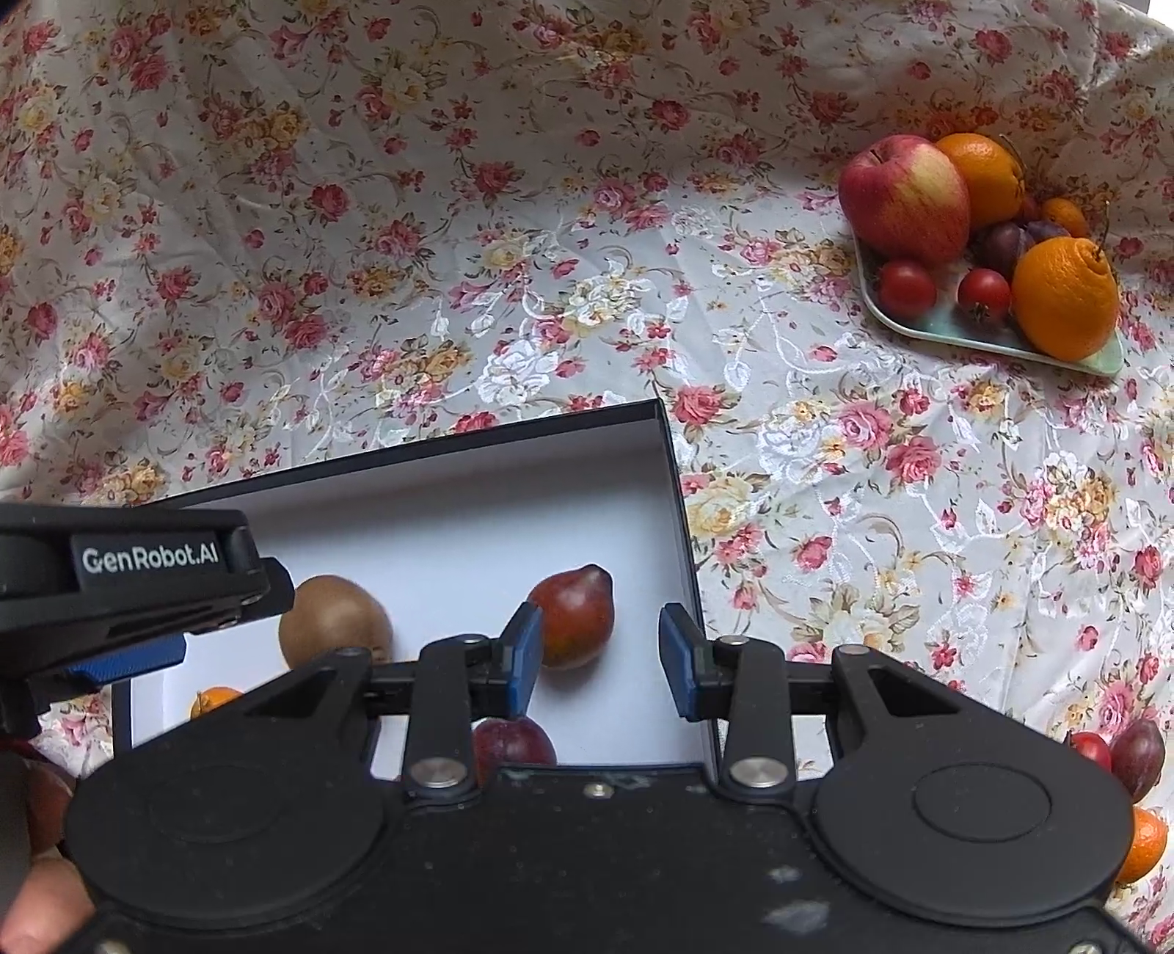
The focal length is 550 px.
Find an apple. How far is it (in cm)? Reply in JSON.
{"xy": [905, 199], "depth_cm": 21.3}
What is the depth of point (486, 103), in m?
0.28
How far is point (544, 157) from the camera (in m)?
0.31
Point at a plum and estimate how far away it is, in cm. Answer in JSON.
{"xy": [512, 745], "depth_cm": 17.8}
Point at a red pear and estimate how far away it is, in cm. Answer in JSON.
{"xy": [574, 618], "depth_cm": 19.2}
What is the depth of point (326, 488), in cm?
24.0
